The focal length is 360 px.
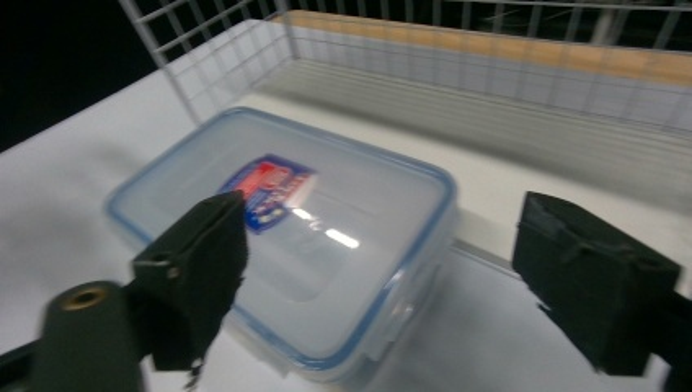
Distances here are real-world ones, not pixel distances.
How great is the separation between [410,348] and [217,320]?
14.6 cm

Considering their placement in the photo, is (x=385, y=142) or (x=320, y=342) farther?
(x=385, y=142)

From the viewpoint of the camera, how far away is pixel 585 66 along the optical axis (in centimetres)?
33.5

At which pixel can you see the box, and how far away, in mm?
[286, 227], 178 mm

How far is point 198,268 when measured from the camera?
69 mm

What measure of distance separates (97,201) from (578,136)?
1.366ft

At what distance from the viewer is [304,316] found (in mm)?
146

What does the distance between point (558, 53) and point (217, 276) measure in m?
0.40

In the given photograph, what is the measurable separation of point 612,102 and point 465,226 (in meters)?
0.18

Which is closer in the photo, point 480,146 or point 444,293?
point 444,293

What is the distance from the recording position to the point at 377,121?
319mm

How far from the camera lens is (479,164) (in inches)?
10.29

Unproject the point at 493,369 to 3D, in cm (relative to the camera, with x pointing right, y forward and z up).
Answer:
(7.6, 18.0, -8.9)

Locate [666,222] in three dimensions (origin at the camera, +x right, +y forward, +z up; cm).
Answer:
(18.6, 20.3, -1.6)

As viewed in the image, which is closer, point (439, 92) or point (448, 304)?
point (448, 304)

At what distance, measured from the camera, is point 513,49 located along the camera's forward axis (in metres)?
0.38

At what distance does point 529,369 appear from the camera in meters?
0.18

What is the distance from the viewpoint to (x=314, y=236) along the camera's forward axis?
172 millimetres
